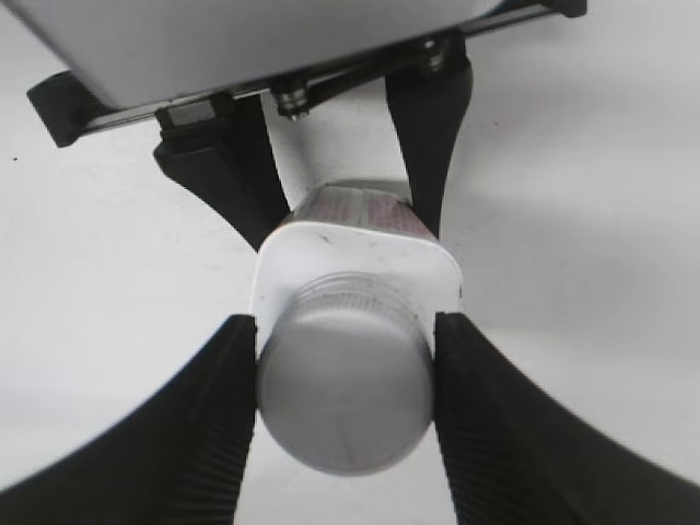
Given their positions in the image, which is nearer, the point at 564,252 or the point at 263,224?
the point at 263,224

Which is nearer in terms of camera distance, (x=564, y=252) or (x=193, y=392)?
(x=193, y=392)

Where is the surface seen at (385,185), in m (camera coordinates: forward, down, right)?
(0.236, -0.025, 0.015)

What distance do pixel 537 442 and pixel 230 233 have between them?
0.19 meters

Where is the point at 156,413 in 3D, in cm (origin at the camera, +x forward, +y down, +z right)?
(8.0, 2.5, -2.9)

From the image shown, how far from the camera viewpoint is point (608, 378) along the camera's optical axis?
0.25 m

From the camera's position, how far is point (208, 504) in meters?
0.08

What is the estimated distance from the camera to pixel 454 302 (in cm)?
14.4

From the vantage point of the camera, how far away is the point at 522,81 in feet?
0.74

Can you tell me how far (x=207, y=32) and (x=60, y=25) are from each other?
0.060ft

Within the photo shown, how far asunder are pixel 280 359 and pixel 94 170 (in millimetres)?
171

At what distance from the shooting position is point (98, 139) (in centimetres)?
23.8

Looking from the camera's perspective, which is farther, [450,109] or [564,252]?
[564,252]

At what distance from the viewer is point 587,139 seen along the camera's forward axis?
230mm

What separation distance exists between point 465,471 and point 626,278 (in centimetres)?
17.7

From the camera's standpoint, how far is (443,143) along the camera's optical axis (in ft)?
0.52

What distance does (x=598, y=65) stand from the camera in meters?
0.22

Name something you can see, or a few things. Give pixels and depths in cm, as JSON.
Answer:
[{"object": "white ribbed cap", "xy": [341, 374], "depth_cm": 11.3}]
